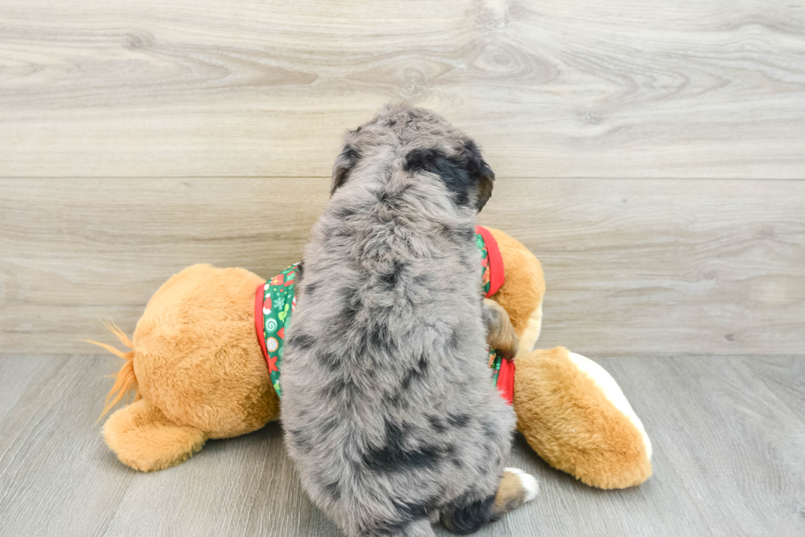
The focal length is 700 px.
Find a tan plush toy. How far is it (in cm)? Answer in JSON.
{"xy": [243, 347], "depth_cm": 49.9}
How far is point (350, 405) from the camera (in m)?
0.397
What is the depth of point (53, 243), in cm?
59.4
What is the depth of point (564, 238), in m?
0.597
